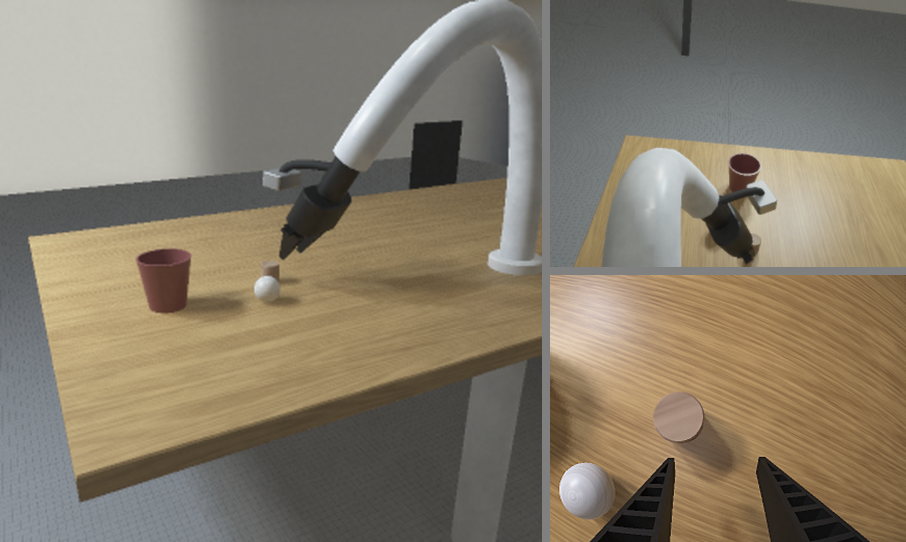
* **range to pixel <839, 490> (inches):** 6.5
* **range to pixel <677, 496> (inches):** 5.8
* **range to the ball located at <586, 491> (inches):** 4.2
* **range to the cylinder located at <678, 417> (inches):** 4.9
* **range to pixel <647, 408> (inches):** 6.1
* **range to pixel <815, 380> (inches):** 6.9
